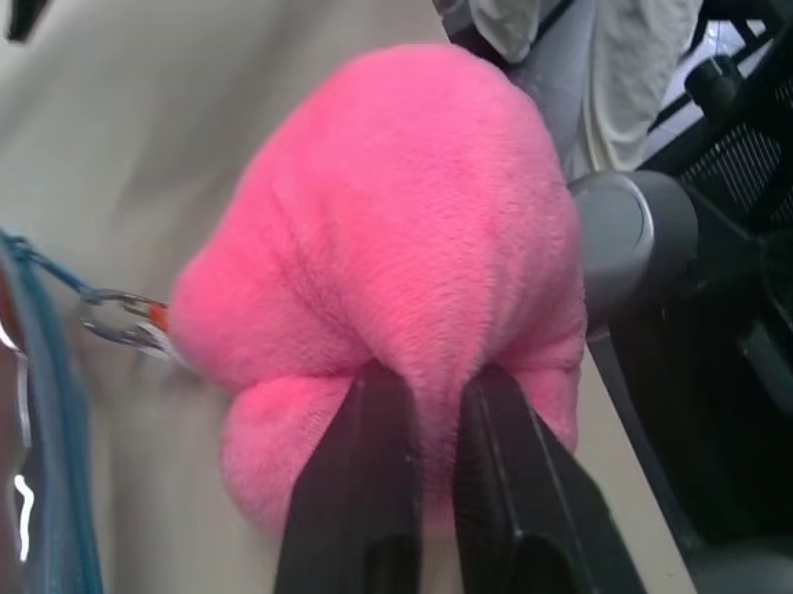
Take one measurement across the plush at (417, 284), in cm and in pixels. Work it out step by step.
Physical size ≈ 8.0 cm
Edges: (196, 366), (578, 226)
Size in the image = √((578 − 196)² + (366 − 226)²) = 407 px
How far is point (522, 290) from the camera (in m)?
0.085
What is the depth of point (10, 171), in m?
0.171
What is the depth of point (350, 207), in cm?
8.6
